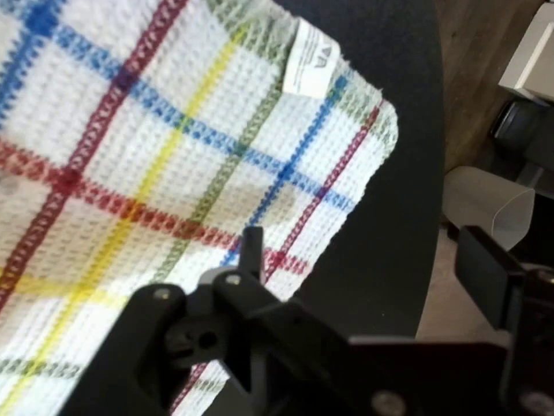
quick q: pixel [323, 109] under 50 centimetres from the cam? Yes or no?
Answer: Yes.
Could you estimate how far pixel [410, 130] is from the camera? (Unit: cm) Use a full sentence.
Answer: Pixel [410, 130] appears at a camera distance of 24.1 centimetres.
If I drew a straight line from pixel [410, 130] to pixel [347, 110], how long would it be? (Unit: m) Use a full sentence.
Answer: The vector from pixel [410, 130] to pixel [347, 110] has a length of 0.051 metres.
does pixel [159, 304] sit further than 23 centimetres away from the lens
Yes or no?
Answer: No.
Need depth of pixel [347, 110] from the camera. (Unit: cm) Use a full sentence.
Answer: Pixel [347, 110] is at a depth of 21.0 centimetres.
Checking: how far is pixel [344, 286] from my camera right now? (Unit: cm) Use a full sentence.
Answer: Measured from the camera, pixel [344, 286] is 27.8 centimetres away.
